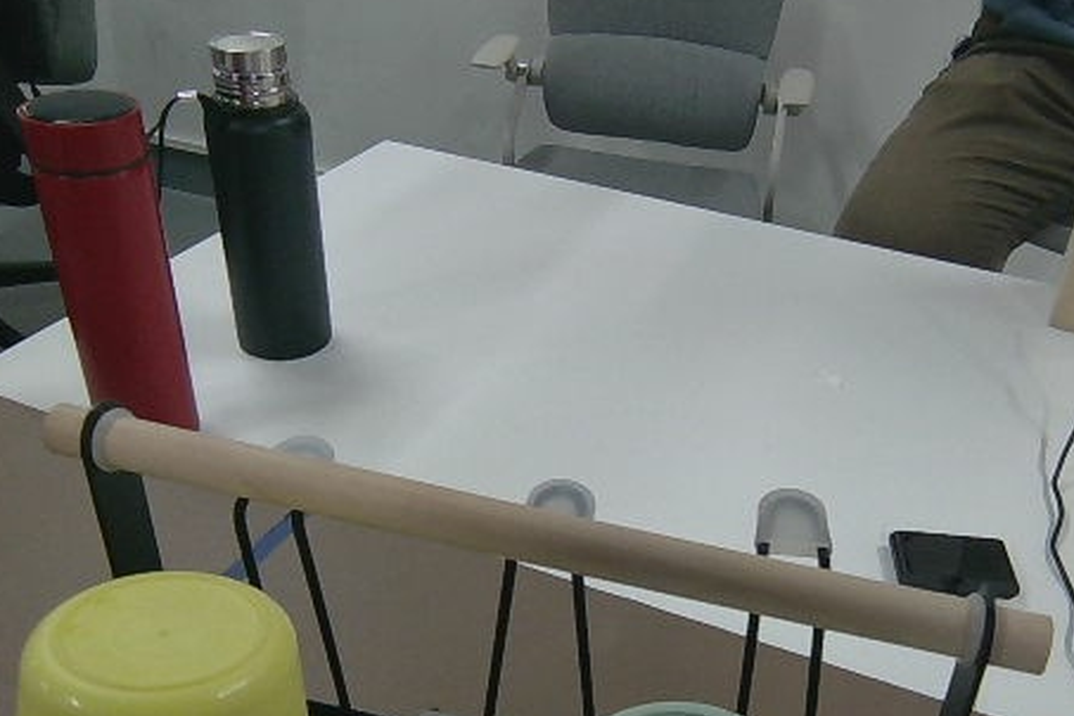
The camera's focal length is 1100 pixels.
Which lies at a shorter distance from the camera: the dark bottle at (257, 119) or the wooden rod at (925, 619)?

The wooden rod is closer to the camera.

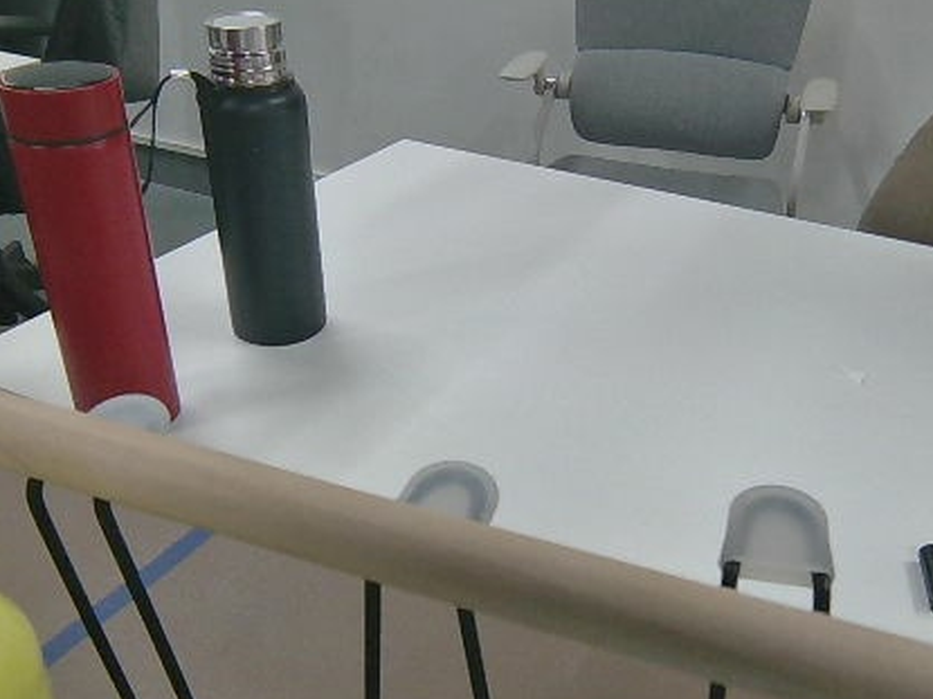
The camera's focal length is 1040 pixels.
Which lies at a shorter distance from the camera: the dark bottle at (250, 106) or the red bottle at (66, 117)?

The red bottle is closer to the camera.

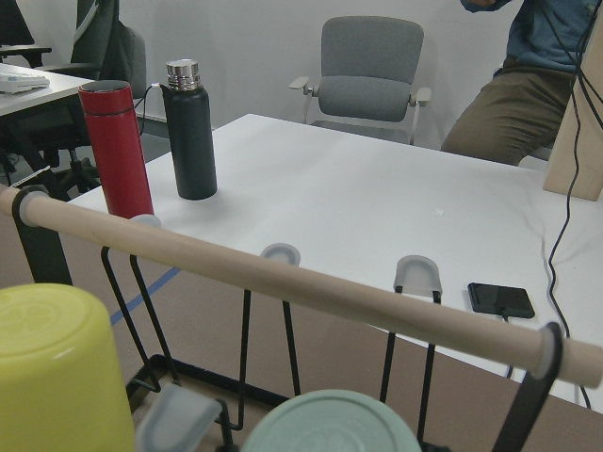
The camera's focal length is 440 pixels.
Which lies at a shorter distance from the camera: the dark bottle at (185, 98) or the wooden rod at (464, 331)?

The wooden rod is closer to the camera.

